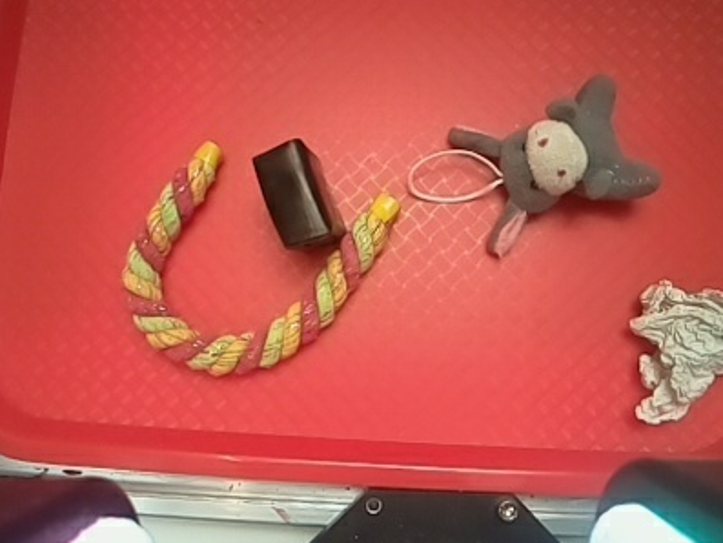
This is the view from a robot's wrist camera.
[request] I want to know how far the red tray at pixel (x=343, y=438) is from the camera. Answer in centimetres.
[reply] approx. 27.2 cm
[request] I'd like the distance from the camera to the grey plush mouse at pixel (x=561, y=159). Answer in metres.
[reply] approx. 0.257 m
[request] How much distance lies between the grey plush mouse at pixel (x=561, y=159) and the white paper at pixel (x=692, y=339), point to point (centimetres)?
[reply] approx. 9.8 cm
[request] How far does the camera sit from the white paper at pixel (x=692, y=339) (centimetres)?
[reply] approx. 25.9 cm
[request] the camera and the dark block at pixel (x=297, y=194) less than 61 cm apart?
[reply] yes
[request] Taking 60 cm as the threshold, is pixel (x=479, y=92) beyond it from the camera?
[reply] no
